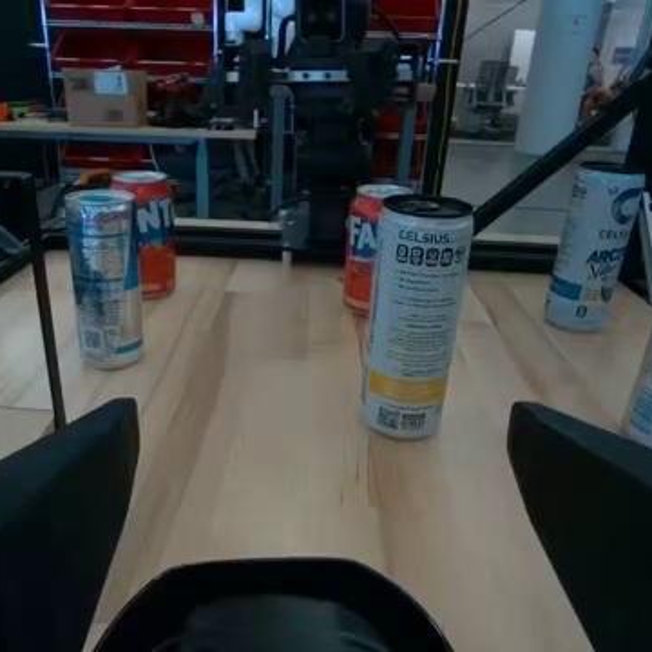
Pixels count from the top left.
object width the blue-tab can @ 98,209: 2.0 inches
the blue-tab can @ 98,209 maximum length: 5.6 inches
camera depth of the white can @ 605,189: 20.5 inches
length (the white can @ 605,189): 6.2 inches
